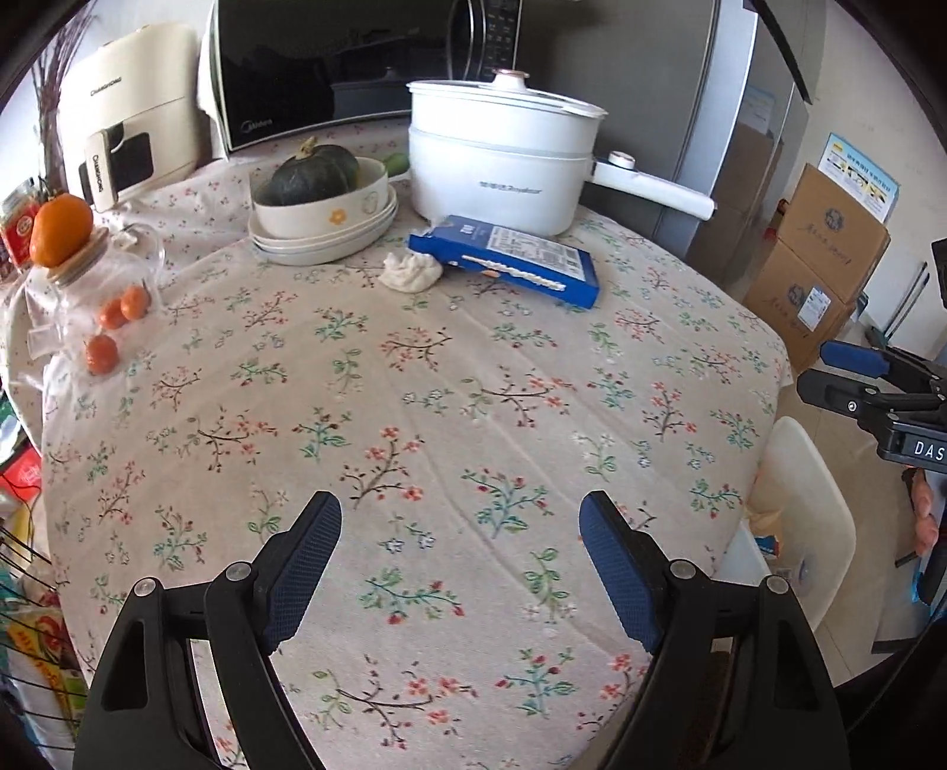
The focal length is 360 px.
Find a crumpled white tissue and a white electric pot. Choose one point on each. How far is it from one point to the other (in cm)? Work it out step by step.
Crumpled white tissue: pixel (410, 273), depth ≈ 30.3 cm
White electric pot: pixel (501, 166), depth ≈ 30.9 cm
Gap across the image ≈ 14.8 cm
Depth gap = 30.9 − 30.3 = 0.6 cm
Total distance = √(gap across the image² + depth gap²) = √(14.8² + 0.6²) = 14.8 cm
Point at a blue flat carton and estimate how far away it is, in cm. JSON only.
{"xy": [514, 259], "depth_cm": 29.9}
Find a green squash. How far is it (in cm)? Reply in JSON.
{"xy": [323, 196], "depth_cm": 30.2}
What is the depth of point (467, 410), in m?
0.249
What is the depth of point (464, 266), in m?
0.312
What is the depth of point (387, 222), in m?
0.352
